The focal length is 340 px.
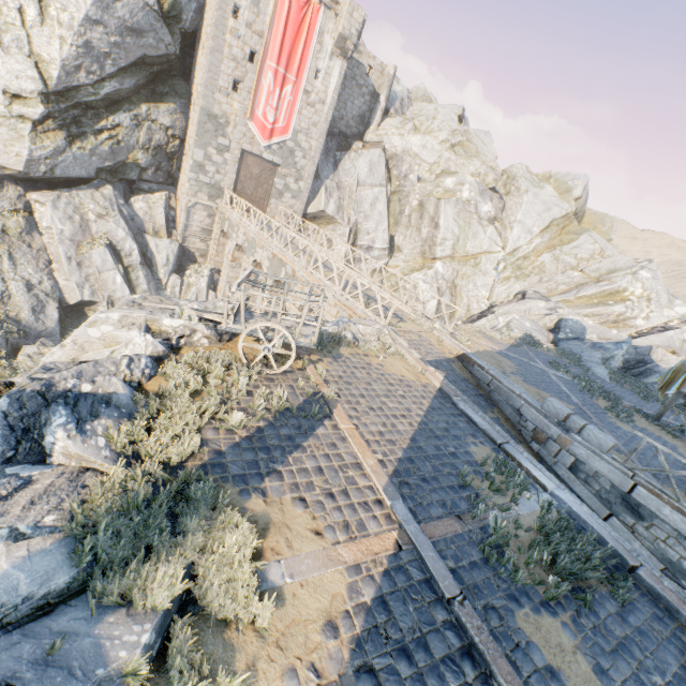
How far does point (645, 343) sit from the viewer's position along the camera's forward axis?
23016 millimetres

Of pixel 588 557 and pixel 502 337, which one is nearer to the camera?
pixel 588 557

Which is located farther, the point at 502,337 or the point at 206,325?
the point at 502,337

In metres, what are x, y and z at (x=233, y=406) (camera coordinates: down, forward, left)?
(1.14, 6.14, 1.97)

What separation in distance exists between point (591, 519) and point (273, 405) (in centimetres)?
654

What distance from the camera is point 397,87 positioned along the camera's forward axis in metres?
32.6

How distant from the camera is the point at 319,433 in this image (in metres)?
6.33

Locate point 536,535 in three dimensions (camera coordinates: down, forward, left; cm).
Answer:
(335, 597, -337)

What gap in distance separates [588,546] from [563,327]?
21.3 meters

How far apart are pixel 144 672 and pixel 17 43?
978 inches

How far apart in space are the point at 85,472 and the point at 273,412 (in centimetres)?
295

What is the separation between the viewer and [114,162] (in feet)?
66.6

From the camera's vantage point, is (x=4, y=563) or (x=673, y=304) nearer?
(x=4, y=563)

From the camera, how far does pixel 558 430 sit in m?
10.5

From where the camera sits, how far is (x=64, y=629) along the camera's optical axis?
2.70 meters

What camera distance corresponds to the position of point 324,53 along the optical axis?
23266 mm

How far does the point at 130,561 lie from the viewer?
3291mm

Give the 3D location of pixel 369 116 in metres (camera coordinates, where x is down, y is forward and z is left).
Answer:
(-20.17, 30.52, -2.34)

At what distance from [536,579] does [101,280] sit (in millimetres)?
23994

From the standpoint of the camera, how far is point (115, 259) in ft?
67.1

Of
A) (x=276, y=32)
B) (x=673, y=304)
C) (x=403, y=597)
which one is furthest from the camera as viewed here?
(x=673, y=304)

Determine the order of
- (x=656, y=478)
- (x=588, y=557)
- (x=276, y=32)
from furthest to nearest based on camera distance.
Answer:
(x=276, y=32), (x=656, y=478), (x=588, y=557)

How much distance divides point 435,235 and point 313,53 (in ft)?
51.9
